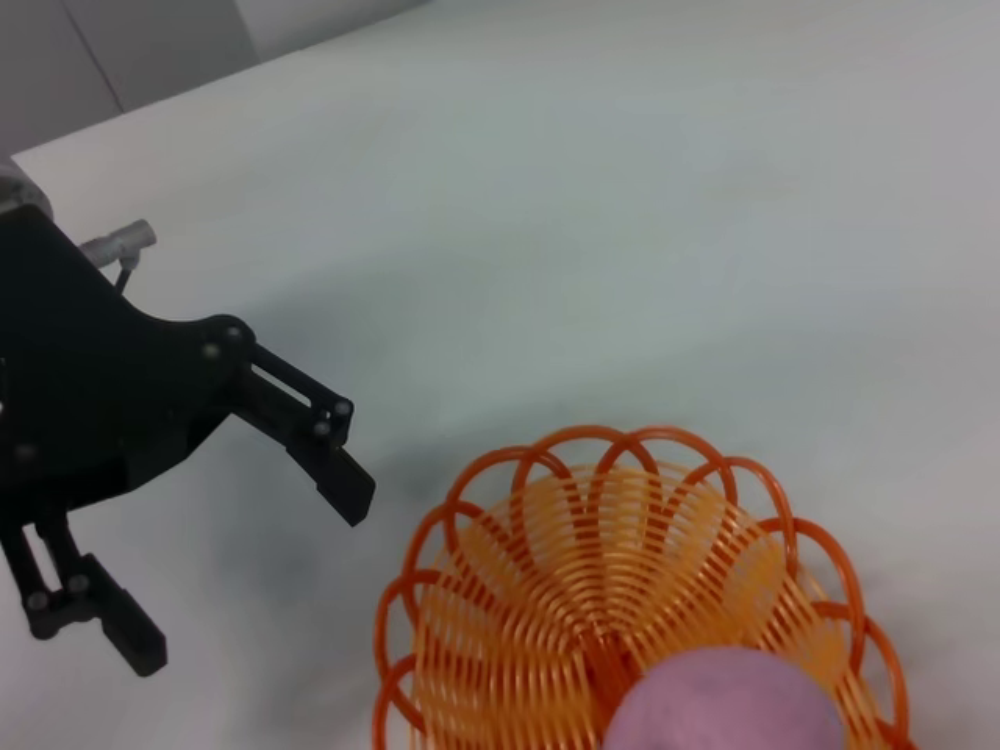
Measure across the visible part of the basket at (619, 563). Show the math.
Real size ≈ 12.5 cm
Edge pixels: (388, 588), (860, 588)
Apparent size = 860 − 388 = 472 px
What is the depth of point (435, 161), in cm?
51.2
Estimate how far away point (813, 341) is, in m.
0.358
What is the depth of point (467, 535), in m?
0.289
